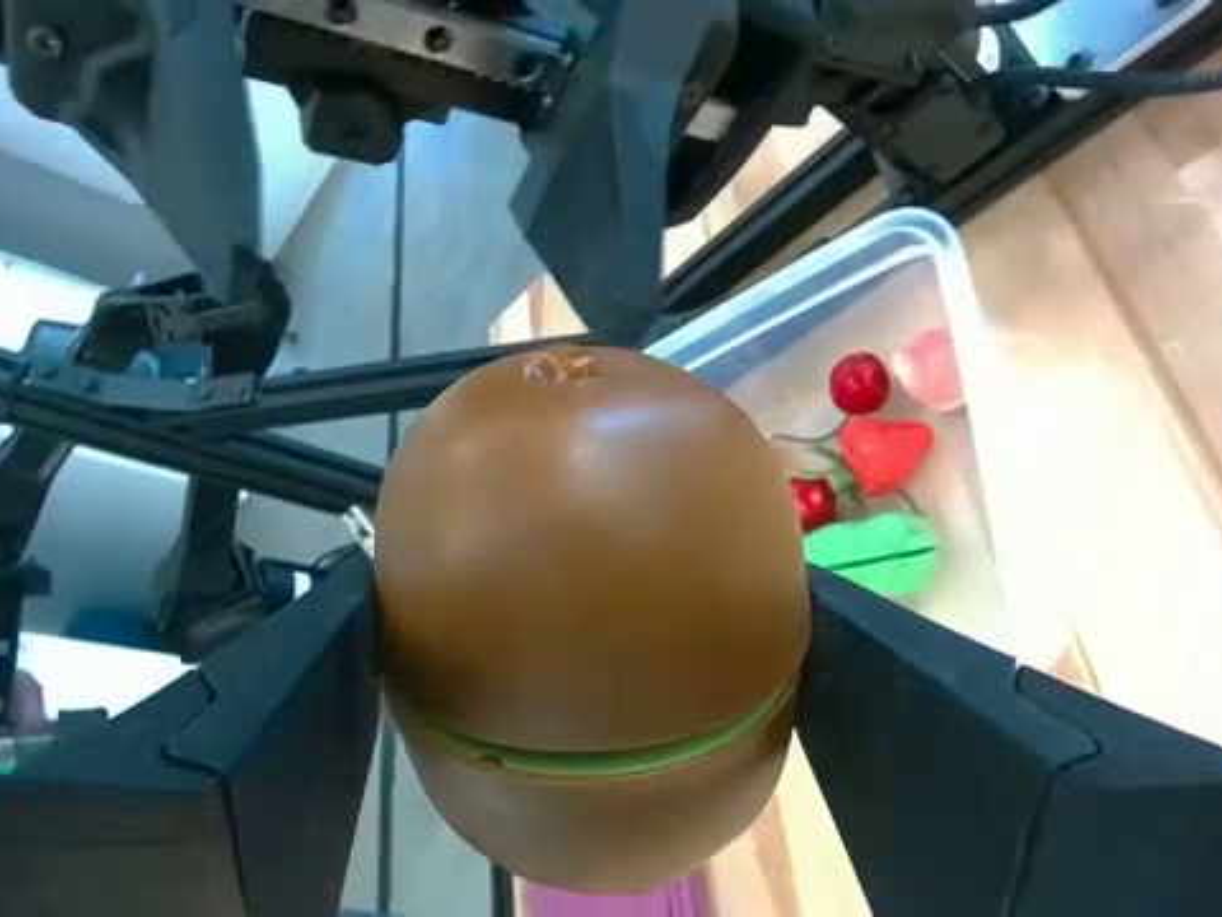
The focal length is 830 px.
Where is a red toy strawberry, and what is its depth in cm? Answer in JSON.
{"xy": [887, 447], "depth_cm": 31.5}
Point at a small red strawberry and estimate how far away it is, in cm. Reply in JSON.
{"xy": [859, 383], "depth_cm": 33.3}
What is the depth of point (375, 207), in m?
3.351
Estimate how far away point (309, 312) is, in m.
3.708
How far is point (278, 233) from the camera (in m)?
4.186
